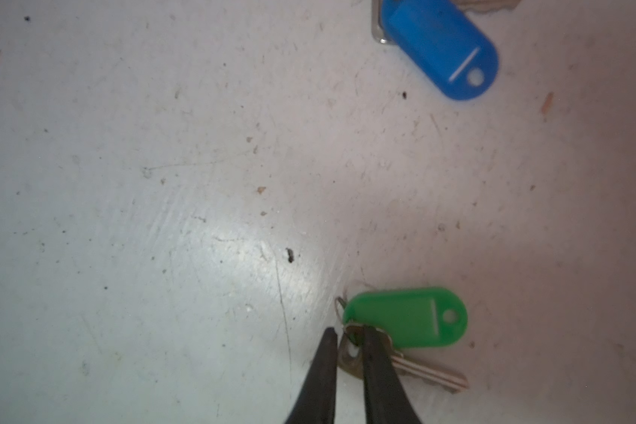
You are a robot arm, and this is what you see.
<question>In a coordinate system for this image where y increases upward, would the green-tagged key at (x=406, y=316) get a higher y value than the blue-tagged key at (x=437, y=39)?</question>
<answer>no</answer>
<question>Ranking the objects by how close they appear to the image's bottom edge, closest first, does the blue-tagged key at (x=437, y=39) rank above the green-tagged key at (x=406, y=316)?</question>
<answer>no</answer>
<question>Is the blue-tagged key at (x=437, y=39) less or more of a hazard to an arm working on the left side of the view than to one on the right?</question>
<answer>less</answer>
